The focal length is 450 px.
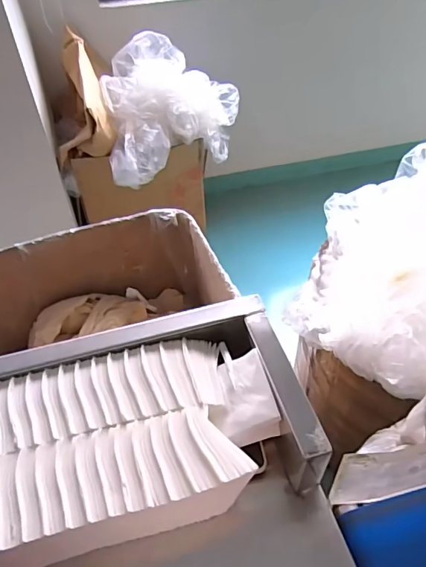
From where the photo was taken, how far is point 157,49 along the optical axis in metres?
1.646

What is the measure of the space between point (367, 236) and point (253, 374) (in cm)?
72.6

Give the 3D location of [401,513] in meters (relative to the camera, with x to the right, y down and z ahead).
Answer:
(0.222, 0.271, 0.537)

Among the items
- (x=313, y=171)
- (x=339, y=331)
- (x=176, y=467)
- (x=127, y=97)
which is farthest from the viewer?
(x=313, y=171)

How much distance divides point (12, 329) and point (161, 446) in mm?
703

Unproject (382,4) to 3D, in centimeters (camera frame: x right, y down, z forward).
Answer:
(89.0, -146.5, 238.9)

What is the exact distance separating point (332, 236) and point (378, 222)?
12.0 cm

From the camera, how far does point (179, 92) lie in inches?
65.00

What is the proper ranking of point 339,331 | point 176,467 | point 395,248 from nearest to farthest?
1. point 176,467
2. point 339,331
3. point 395,248

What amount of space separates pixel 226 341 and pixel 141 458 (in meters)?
0.188

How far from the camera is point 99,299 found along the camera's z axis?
3.602ft

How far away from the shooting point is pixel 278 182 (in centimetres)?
282.8

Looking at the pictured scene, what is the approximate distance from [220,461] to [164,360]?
14.4cm

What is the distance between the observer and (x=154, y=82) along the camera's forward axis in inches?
64.13

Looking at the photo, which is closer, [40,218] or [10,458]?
[10,458]

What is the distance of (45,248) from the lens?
100.9 centimetres

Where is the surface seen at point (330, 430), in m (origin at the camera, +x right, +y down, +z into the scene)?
(0.306, 0.384, 1.187)

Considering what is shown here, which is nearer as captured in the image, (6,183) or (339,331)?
(339,331)

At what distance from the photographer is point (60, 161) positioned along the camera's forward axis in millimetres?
1642

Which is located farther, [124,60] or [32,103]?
[124,60]

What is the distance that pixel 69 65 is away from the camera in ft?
5.304

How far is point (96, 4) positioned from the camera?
1.665m

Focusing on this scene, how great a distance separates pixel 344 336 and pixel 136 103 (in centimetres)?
115.7
